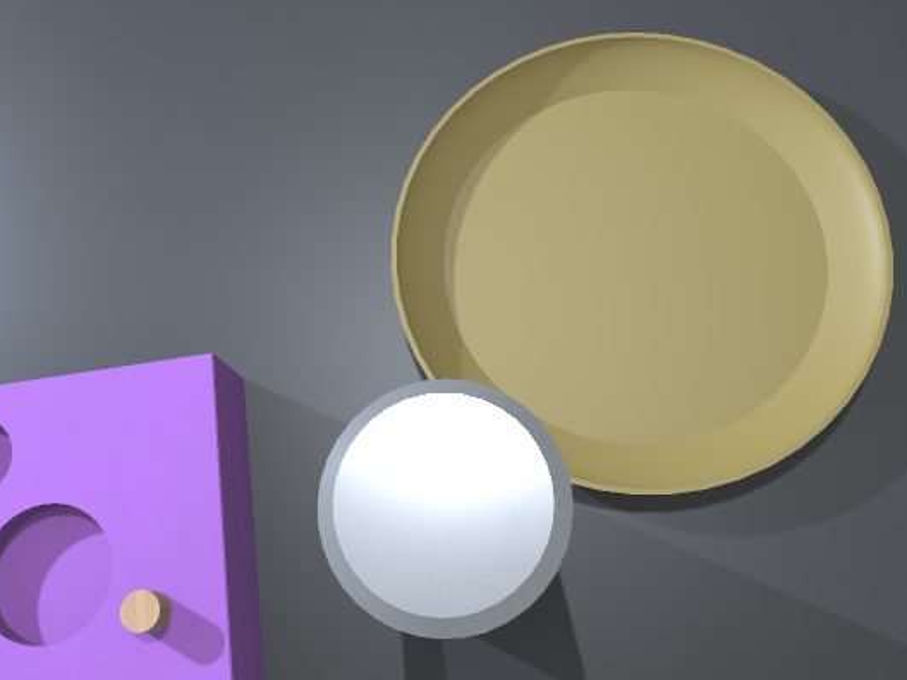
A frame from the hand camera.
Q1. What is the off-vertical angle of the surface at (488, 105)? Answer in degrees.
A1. 56

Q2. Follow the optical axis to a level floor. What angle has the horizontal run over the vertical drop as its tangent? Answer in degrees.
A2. 16

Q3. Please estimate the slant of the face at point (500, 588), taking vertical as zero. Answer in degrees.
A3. 89

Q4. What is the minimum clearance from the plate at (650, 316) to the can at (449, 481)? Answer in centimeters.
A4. 0.4

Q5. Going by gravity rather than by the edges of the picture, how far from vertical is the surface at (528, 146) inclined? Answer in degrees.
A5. 90

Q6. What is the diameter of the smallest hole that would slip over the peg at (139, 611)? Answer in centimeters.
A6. 1.2

